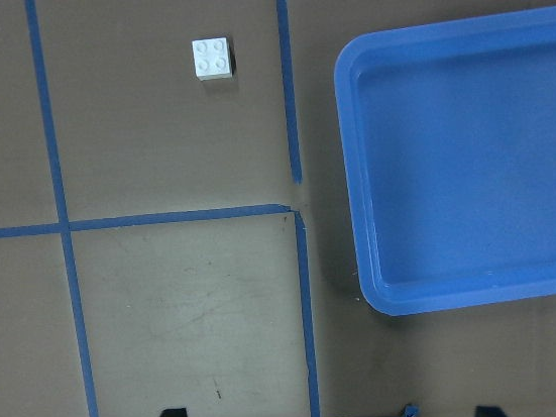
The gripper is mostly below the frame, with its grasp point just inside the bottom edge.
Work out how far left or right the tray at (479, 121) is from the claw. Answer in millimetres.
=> 165 mm right.
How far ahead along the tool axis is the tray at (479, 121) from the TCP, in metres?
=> 0.320 m.
